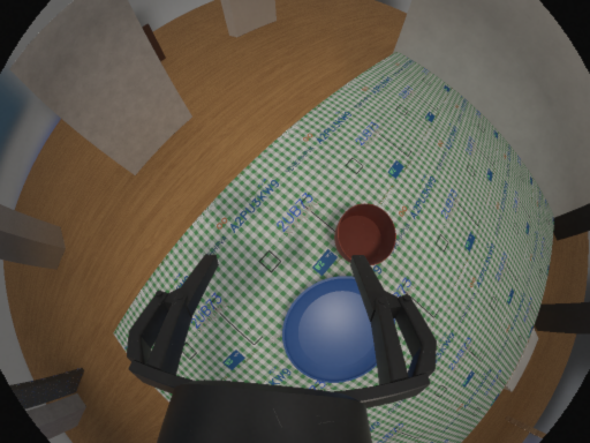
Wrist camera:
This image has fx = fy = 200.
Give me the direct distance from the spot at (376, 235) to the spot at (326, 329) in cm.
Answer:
17 cm
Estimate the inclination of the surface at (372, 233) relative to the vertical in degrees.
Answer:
88°
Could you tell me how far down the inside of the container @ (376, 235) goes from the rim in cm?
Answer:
5 cm
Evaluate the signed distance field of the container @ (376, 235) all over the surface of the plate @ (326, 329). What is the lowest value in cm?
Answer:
2 cm
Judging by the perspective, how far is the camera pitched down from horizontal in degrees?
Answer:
76°
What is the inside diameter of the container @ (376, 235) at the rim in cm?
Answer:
9 cm
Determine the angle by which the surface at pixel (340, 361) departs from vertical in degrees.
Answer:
89°
